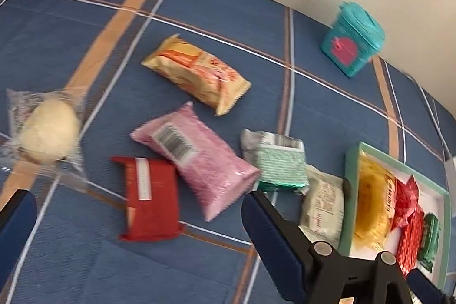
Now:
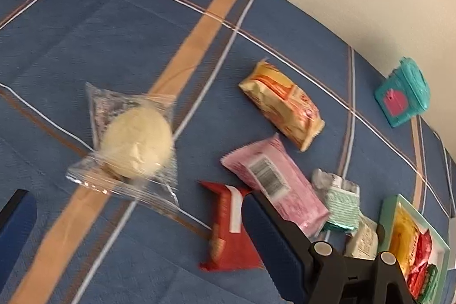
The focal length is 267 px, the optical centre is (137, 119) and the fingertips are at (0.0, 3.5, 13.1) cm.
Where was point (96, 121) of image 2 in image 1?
[14, 119]
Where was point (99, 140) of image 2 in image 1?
[16, 133]
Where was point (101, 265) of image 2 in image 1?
[33, 242]
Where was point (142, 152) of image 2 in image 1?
[44, 135]
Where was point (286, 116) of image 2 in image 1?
[197, 83]
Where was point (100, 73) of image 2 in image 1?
[24, 80]
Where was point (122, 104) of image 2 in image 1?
[30, 100]
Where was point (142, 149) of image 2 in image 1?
[43, 132]
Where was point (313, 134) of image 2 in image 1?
[234, 96]
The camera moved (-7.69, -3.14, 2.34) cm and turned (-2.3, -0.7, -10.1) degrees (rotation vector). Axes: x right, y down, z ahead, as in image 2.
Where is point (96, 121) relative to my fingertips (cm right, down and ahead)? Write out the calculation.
In image 1: (14, 119)
Lens distortion: too large to triangulate
Estimated depth ≈ 19.8 cm
Right of the camera = (x − centre x) × depth ÷ focal length = (96 − 137) × 19.8 ÷ 267 = -3.0 cm
Down from the camera = (y − centre y) × depth ÷ focal length = (121 − 119) × 19.8 ÷ 267 = 0.1 cm
Offset = (right, down, depth) − fingertips = (-3.0, 0.1, 19.8) − (0.0, 3.5, 13.1) = (-3.0, -3.4, 6.7) cm
Would the fingertips close on that exact spot? no
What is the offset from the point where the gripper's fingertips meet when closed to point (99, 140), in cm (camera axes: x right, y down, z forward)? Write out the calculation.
In image 1: (16, 133)
Lens distortion: too large to triangulate
Estimated depth ≈ 19.0 cm
Right of the camera = (x − centre x) × depth ÷ focal length = (99 − 137) × 19.0 ÷ 267 = -2.7 cm
Down from the camera = (y − centre y) × depth ÷ focal length = (140 − 119) × 19.0 ÷ 267 = 1.5 cm
Offset = (right, down, depth) − fingertips = (-2.7, 1.5, 19.0) − (0.0, 3.5, 13.1) = (-2.7, -2.0, 5.9) cm
Would the fingertips close on that exact spot? no
